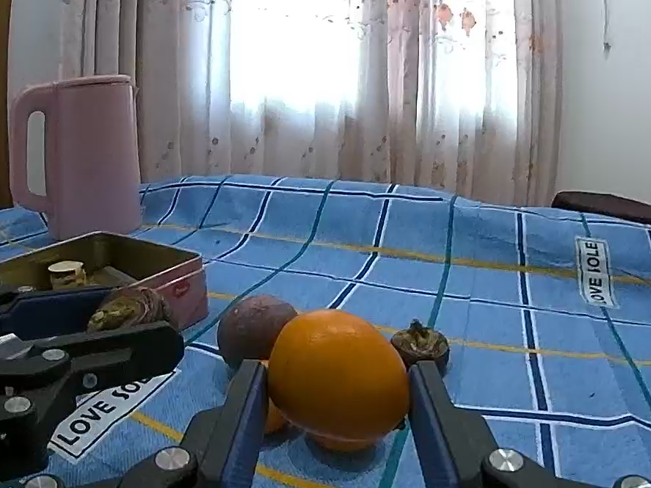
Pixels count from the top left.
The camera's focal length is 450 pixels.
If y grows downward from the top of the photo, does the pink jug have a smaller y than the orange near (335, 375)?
yes
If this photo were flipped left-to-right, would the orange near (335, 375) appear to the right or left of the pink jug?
left
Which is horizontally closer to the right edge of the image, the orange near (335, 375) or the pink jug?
the orange
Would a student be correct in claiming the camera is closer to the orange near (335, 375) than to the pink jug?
yes
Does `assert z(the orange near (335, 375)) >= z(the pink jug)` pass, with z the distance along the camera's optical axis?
no
